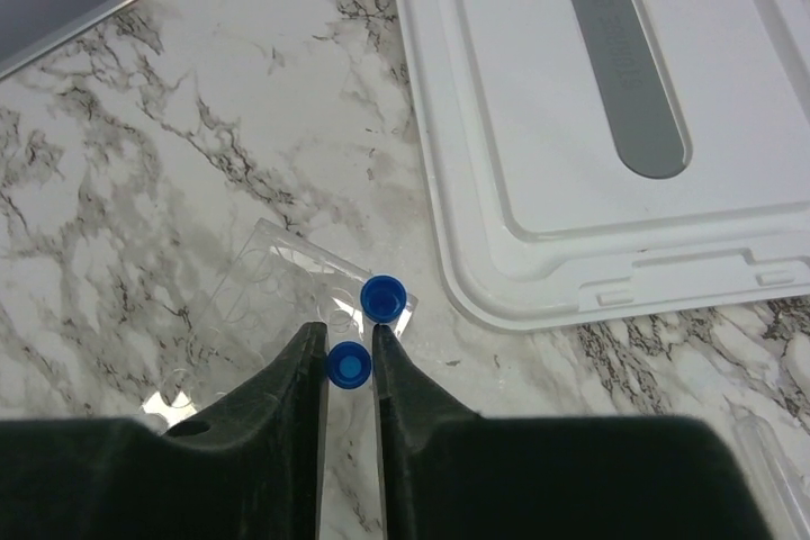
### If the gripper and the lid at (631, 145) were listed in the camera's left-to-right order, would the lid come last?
Yes.

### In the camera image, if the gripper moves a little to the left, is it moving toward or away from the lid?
Away from.

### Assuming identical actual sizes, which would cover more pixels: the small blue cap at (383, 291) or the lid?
The small blue cap.

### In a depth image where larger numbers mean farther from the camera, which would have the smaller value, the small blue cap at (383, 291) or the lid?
The small blue cap.

